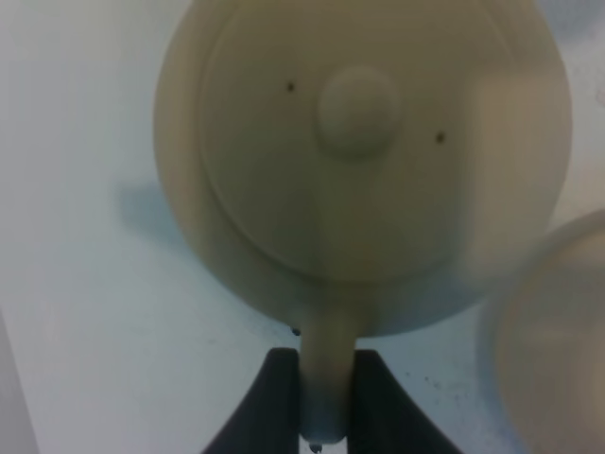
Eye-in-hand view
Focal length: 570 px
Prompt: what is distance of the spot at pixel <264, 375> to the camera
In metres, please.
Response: ~0.108 m

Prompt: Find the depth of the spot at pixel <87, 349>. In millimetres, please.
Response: ~328 mm

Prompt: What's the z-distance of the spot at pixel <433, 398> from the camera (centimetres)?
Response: ~22.8 cm

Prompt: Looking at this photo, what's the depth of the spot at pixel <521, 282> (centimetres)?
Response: ~19.0 cm

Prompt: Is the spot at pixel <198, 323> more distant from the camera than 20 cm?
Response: yes

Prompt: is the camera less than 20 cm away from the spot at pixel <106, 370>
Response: no

